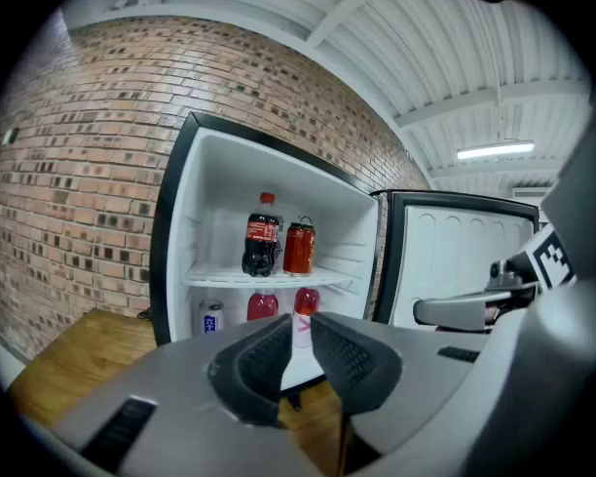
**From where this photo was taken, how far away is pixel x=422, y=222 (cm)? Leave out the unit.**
26.1

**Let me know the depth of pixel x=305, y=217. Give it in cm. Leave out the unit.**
45.9

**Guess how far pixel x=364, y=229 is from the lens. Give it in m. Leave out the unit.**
0.343

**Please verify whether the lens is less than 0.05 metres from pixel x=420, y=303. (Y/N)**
N

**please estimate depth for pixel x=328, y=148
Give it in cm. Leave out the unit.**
78.5

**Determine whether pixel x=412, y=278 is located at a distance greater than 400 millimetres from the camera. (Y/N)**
N

